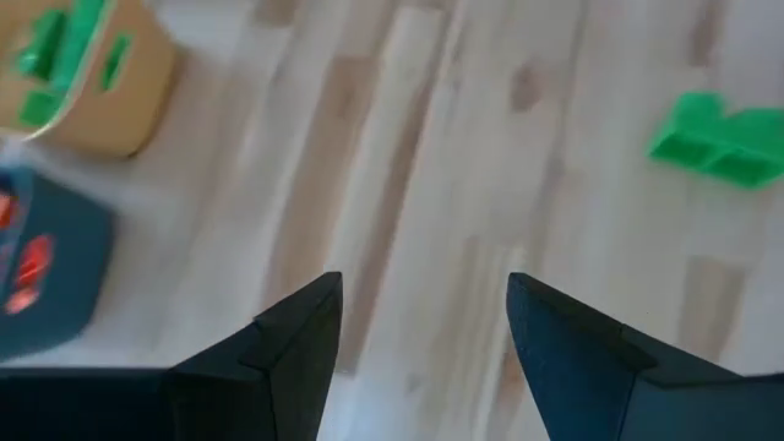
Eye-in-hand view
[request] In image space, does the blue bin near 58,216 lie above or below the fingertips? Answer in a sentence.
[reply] In the photo, the blue bin near 58,216 is above the fingertips.
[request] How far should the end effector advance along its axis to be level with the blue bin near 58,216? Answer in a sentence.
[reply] The fingertips would draw even with the blue bin near 58,216 after a forward move of 0.16 meters.
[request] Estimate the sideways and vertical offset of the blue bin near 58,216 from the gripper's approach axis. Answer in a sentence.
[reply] The sideways and vertical offset from the gripper's axis to the blue bin near 58,216 is 0.24 meters to the left and 0.03 meters down.
